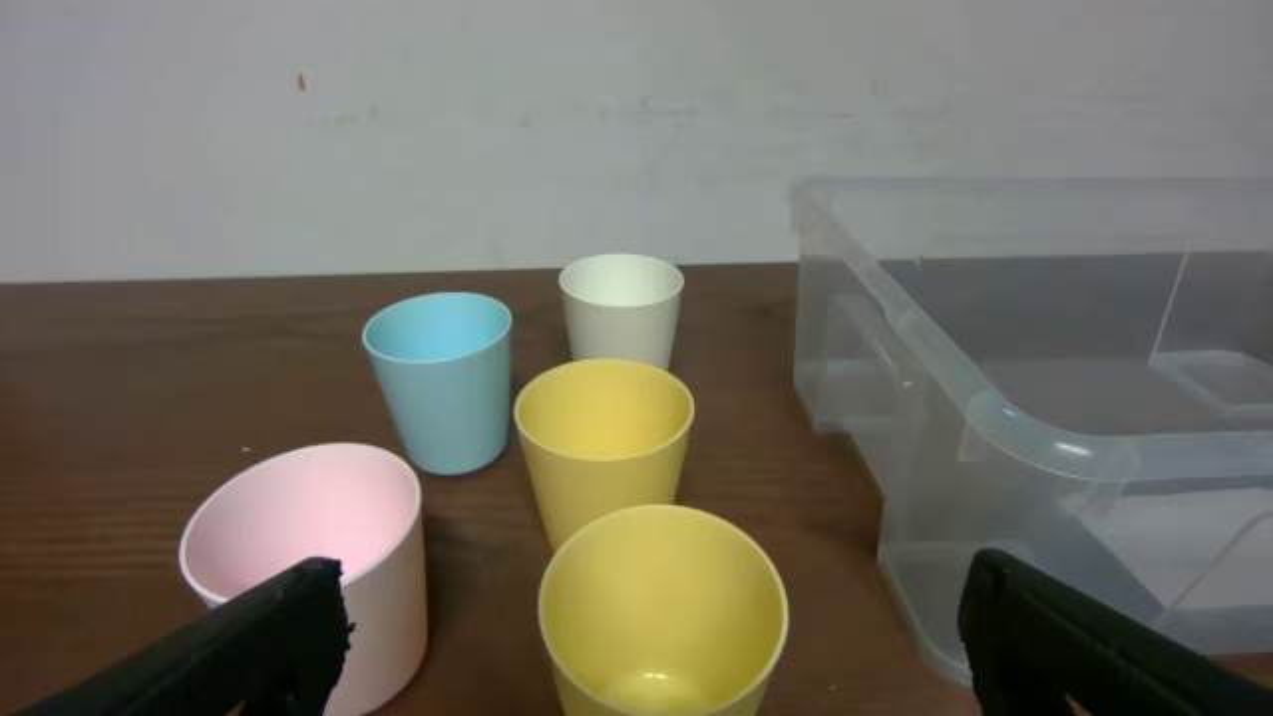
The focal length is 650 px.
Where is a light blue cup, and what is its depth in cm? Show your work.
Position in the image: (434, 339)
Endpoints: (436, 295), (436, 472)
Apparent size = 472 - 295 = 177 px
True size ≈ 9.8 cm
Depth = focal length · true size / apparent size = 650 · 9.8 / 177 = 36.0 cm
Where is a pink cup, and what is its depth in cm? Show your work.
Position in the image: (325, 500)
Endpoints: (240, 474), (425, 641)
Apparent size = √((425 - 240)² + (641 - 474)²) = 249 px
True size ≈ 9.4 cm
Depth = focal length · true size / apparent size = 650 · 9.4 / 249 = 24.5 cm
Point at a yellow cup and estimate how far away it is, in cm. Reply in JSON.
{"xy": [603, 410], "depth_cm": 31.8}
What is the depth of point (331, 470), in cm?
25.4
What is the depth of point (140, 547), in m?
0.311
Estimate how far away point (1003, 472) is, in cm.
20.1
